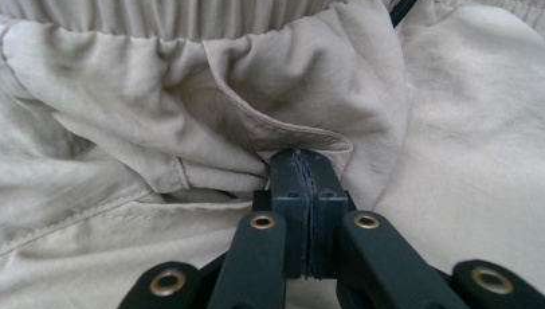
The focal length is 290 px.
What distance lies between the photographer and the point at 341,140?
0.378 feet

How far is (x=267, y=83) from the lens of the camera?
0.320ft

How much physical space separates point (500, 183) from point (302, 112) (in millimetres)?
125

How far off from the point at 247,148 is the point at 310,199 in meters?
0.04

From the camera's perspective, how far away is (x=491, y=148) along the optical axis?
168mm

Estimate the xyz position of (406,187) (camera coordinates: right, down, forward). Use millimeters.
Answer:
(73, 18, 159)

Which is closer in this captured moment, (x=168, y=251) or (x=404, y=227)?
(x=168, y=251)

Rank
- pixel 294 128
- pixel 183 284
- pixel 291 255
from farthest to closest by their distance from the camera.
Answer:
1. pixel 294 128
2. pixel 291 255
3. pixel 183 284

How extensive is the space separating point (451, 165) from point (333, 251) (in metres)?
0.12

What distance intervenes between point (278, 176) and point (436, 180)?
114mm

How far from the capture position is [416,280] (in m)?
0.05

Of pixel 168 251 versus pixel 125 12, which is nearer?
pixel 125 12

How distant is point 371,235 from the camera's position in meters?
0.07

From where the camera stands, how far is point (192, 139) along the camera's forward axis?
9.7cm

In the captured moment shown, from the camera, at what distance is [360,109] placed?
107 millimetres

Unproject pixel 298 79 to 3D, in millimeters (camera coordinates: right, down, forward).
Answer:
(9, -25, 97)

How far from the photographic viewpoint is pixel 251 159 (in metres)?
0.12
